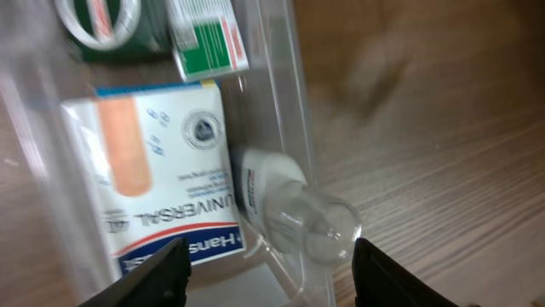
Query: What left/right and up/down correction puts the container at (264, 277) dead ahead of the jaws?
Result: Left by 8 mm, down by 155 mm
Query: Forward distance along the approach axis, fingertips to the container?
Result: Approximately 119 mm
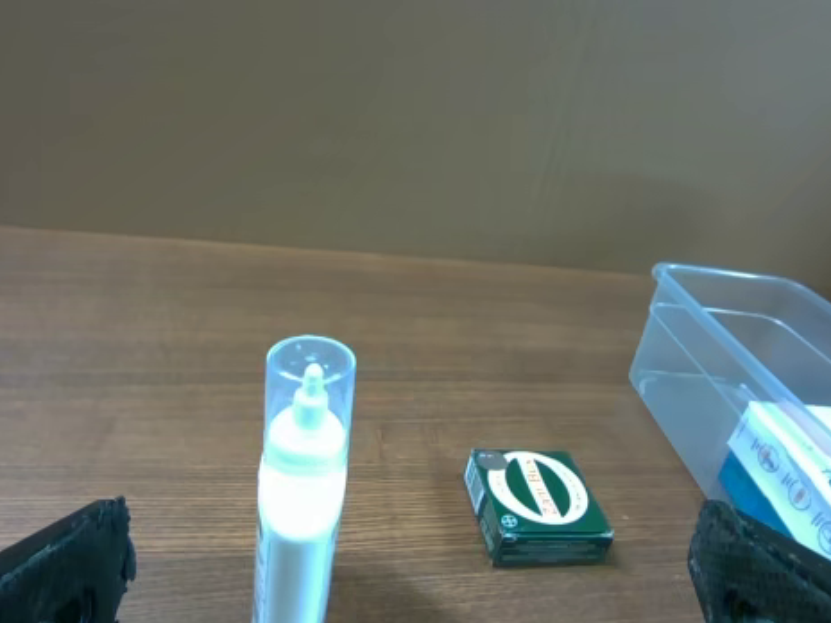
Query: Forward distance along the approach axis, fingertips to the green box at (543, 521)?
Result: Approximately 155 mm
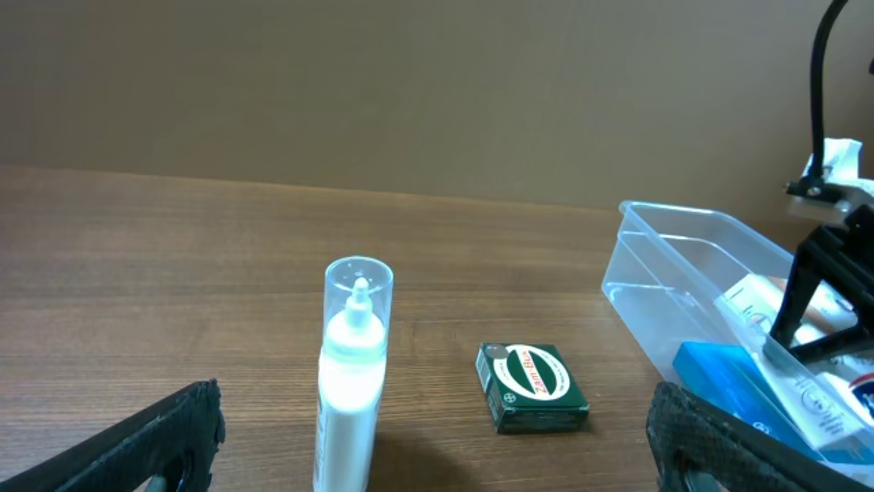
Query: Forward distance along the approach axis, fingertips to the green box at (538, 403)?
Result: Approximately 150 mm
